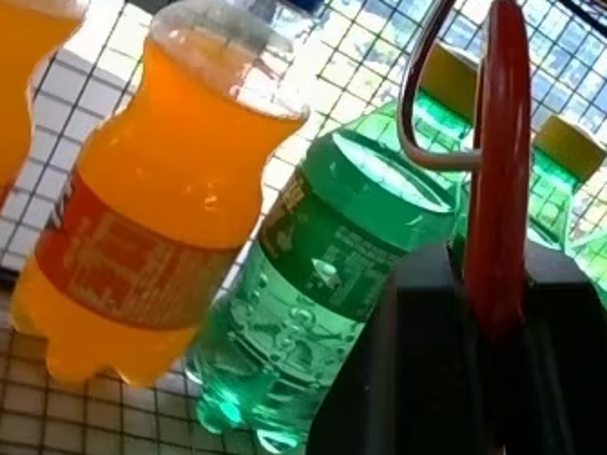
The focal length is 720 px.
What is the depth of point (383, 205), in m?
0.232
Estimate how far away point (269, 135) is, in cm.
22.8
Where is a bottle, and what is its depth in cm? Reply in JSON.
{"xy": [151, 222], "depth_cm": 21.7}
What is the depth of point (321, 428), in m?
0.067
